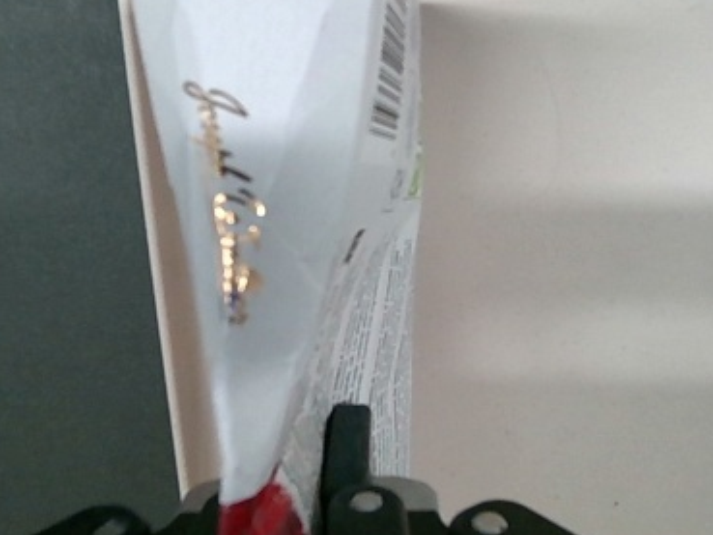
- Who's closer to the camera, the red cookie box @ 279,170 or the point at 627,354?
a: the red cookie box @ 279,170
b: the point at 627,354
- a: the red cookie box @ 279,170
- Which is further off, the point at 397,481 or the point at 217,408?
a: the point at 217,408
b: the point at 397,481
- b: the point at 397,481
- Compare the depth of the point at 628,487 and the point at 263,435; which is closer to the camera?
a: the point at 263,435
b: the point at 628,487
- a: the point at 263,435
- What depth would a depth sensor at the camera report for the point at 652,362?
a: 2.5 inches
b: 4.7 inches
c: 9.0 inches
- c: 9.0 inches
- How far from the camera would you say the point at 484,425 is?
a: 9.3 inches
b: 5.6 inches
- a: 9.3 inches
